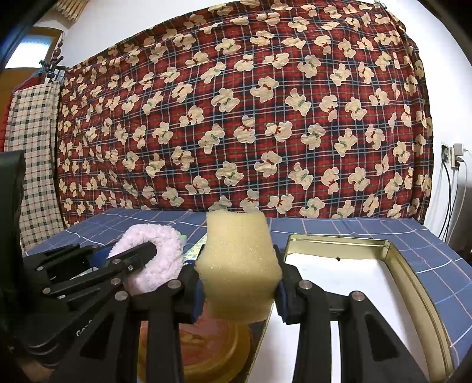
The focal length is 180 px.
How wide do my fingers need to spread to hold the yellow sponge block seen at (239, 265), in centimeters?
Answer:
about 4.0 centimeters
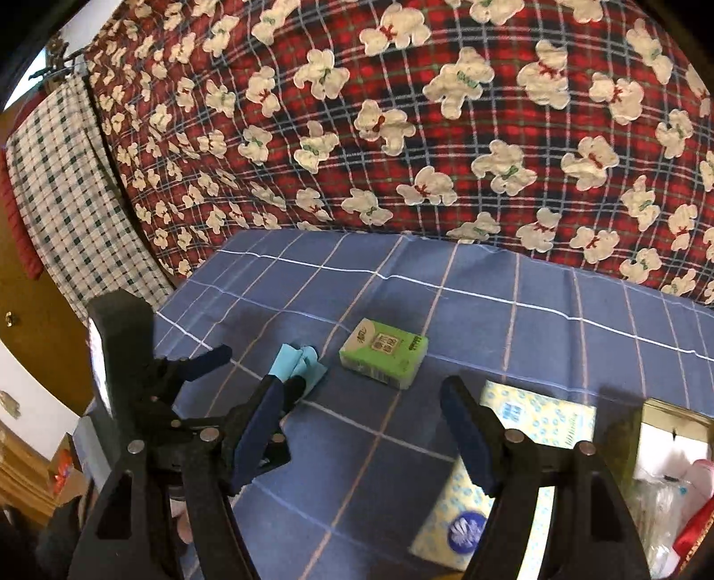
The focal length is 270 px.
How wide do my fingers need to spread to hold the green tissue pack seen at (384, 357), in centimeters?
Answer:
about 7.0 centimeters
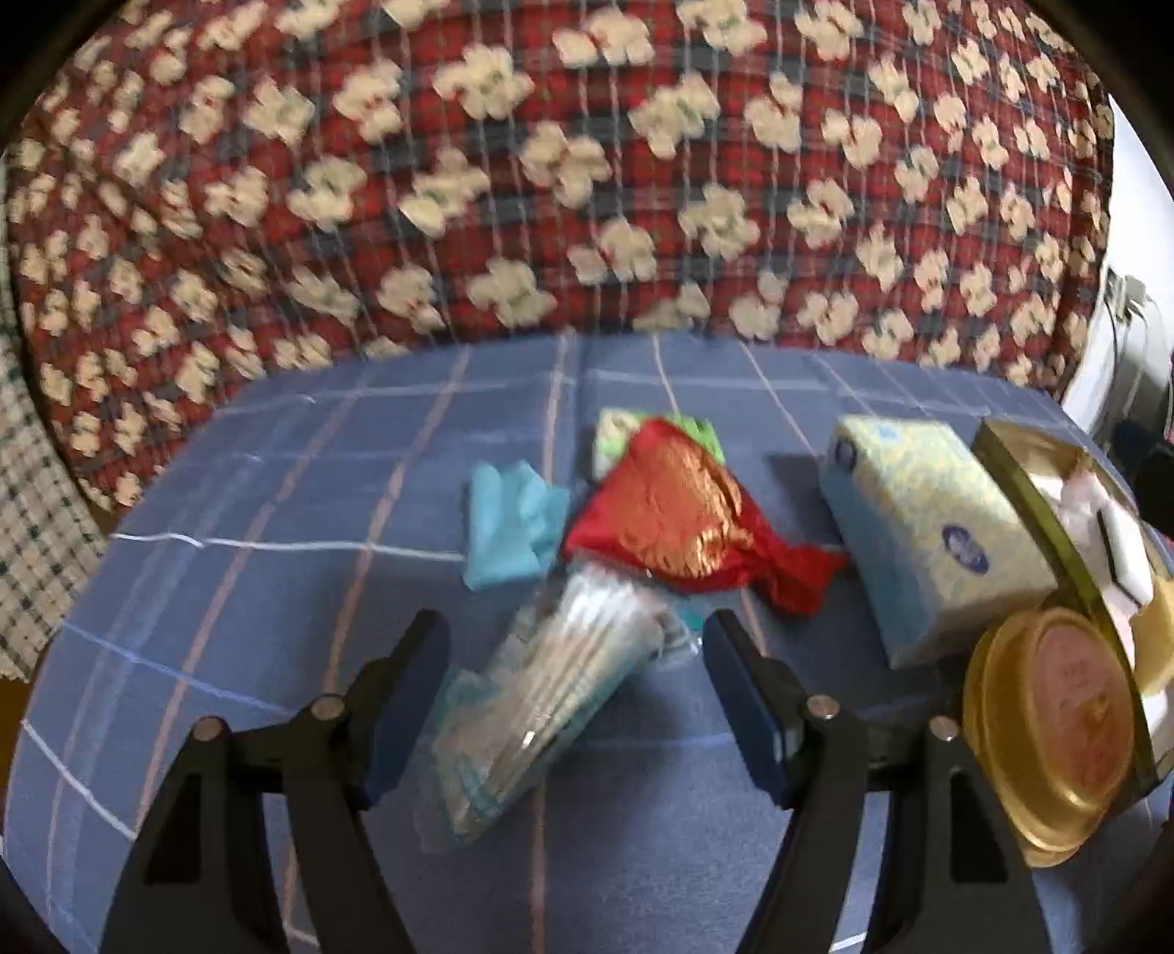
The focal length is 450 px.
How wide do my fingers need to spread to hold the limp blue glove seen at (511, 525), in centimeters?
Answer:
about 4.5 centimeters
